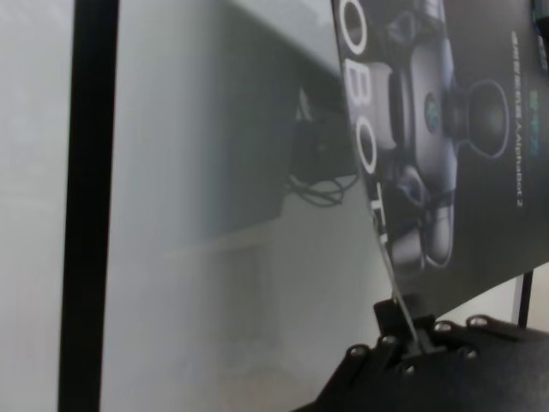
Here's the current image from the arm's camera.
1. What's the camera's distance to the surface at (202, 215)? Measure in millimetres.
202 mm.
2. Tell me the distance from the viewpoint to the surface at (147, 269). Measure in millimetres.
184 mm.
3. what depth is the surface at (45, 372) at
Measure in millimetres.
158 mm.
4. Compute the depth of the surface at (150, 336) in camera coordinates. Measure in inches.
7.4 in.
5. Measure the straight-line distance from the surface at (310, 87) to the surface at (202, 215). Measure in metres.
0.091 m.
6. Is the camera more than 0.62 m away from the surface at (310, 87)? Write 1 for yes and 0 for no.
0
